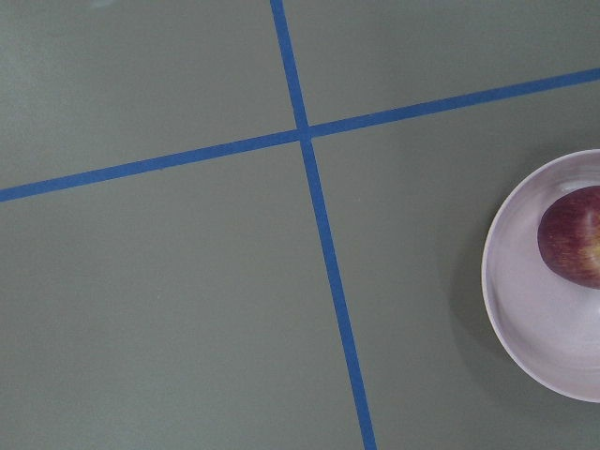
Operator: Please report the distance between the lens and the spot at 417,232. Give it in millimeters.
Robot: 366 mm from the camera.
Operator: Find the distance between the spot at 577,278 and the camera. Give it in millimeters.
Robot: 314 mm, roughly.
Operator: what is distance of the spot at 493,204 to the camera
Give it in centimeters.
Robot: It's 36.8 cm away.
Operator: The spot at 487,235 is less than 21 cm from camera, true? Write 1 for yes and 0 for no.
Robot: 0
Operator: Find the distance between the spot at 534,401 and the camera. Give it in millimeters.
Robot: The camera is 364 mm from the spot at 534,401.
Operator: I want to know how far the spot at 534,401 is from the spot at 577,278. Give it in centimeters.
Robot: Roughly 12.0 cm in a straight line.
